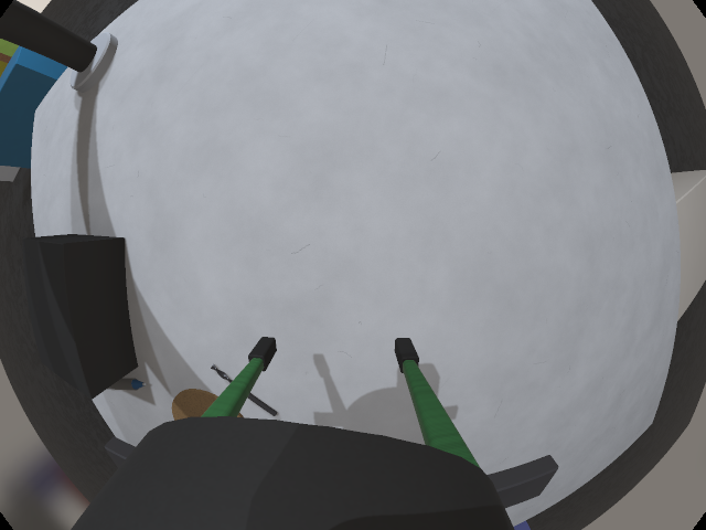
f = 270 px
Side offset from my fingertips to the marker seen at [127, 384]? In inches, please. 9.7 inches to the left
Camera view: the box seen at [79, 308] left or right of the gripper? left
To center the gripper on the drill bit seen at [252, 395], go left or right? left
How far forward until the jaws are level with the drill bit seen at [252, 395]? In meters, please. 0.065 meters
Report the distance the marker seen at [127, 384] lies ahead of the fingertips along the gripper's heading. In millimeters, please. 55 millimeters
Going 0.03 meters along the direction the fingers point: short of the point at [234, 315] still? yes
